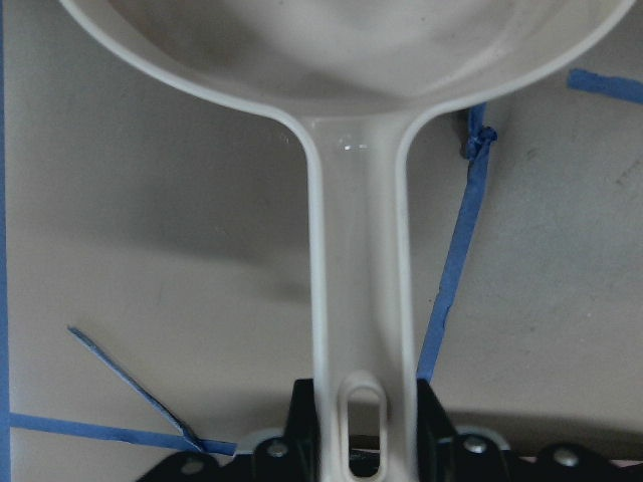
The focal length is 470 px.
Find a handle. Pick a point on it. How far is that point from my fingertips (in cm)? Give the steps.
Where the fingertips would meet: at (360, 409), depth: about 16.0 cm
Handle: at (363, 326), depth: about 14.9 cm
Forward = object depth - fingertip depth = 14.9 - 16.0 = -1.1 cm
Right of the fingertips: about 0.0 cm
Down from the fingertips: about -3.1 cm
Total distance = sqrt(forward^2 + right^2 + down^2) = sqrt((-1.1)^2 + 0.0^2 + (-3.1)^2) = 3.3 cm
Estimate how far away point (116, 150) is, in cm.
22.6
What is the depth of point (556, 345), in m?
0.263
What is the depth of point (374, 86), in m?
0.192
